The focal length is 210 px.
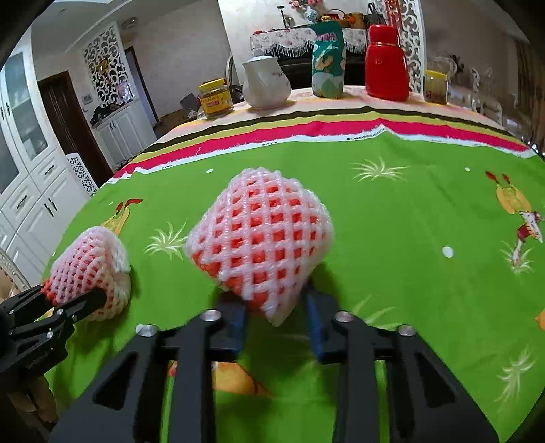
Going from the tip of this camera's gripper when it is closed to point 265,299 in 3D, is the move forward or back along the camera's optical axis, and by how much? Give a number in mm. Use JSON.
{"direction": "back", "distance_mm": 46}

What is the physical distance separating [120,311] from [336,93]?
2.053 feet

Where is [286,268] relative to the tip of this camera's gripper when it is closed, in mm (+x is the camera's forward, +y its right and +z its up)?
(-42, 4, 18)

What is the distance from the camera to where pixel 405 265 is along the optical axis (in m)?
0.137

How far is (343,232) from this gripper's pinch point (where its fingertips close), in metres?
0.077

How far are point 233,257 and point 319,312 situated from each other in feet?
0.139

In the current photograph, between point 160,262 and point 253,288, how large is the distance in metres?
0.145

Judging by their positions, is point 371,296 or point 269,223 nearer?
point 269,223

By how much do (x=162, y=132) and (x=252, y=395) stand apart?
4014 millimetres

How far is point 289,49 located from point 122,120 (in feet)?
7.730

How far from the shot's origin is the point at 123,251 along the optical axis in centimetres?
17.2

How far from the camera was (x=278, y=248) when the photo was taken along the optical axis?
0.089 meters

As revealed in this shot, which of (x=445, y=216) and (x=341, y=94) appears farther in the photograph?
(x=341, y=94)

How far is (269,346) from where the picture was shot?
0.117 metres

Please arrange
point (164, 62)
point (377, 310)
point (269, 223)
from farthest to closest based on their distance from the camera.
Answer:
point (164, 62), point (377, 310), point (269, 223)

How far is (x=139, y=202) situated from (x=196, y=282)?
0.652 feet

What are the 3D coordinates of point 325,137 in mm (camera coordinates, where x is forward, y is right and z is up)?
(299, 79, 136)

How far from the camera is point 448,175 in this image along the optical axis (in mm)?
195

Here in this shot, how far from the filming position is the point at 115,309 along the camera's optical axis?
0.140 metres

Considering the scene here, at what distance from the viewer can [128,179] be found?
354 mm

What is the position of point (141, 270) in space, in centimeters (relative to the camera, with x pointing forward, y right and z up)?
(18.0, -13.5, -4.6)

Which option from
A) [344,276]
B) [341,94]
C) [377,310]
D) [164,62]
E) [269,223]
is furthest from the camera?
[164,62]

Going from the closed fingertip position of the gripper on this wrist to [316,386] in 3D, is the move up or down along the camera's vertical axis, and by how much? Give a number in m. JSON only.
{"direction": "down", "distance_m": 0.057}

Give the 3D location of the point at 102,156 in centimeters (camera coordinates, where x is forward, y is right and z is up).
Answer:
(225.1, -258.8, 103.1)

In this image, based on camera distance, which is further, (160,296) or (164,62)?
(164,62)

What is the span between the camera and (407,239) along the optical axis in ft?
0.500

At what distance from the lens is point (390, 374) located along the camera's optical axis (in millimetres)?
53
